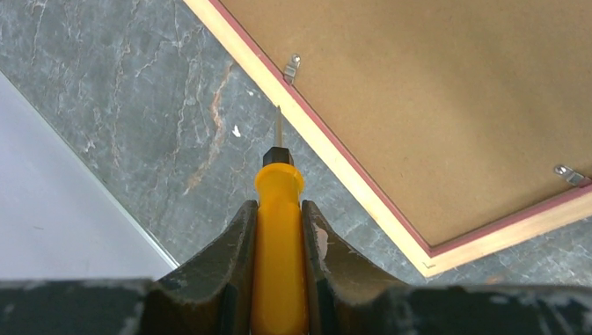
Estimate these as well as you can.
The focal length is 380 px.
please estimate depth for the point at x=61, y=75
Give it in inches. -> 14
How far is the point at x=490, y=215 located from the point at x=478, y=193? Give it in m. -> 0.02
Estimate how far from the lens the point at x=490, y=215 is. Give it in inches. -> 11
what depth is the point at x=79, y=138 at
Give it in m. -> 0.39
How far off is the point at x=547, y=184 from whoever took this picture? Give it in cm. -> 25
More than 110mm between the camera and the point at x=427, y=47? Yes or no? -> yes
